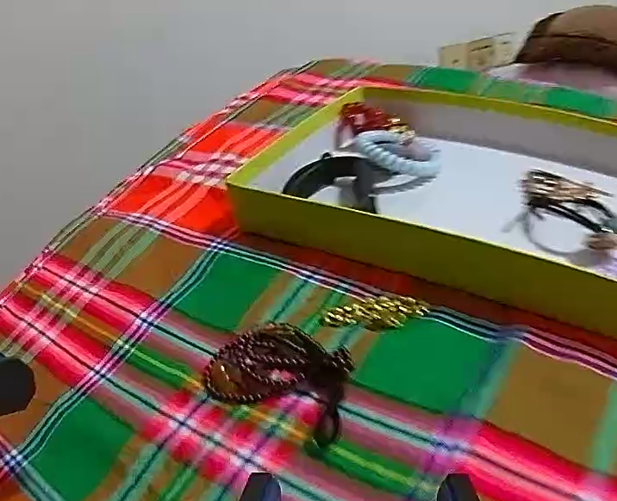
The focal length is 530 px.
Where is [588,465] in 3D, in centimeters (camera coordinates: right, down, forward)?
(9.7, 7.1, 15.3)

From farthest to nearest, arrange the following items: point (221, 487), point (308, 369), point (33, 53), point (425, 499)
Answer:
point (33, 53)
point (308, 369)
point (221, 487)
point (425, 499)

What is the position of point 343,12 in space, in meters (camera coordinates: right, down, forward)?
(0.061, -0.500, 1.024)

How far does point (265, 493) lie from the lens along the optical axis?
0.10m

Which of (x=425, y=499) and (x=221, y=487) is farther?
(x=221, y=487)

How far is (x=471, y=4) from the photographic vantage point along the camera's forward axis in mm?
1157

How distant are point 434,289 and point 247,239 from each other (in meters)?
0.11

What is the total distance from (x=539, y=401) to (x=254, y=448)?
110 millimetres

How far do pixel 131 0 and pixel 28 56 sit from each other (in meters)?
0.19

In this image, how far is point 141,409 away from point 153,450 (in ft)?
0.08

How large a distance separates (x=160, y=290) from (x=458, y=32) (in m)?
1.14

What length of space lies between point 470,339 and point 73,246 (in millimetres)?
265

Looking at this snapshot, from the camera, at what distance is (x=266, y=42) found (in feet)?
3.21

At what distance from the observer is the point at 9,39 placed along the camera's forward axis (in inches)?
28.39

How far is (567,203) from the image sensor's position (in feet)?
0.86

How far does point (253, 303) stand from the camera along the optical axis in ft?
0.83

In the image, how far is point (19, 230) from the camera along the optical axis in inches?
34.32

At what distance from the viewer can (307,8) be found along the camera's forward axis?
982 millimetres

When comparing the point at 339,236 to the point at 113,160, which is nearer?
the point at 339,236

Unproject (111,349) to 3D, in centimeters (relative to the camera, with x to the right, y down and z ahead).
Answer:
(-10.1, 4.7, 25.3)

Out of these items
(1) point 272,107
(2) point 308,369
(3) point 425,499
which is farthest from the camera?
(1) point 272,107

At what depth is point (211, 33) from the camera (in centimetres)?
91.5

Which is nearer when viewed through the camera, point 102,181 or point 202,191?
point 202,191
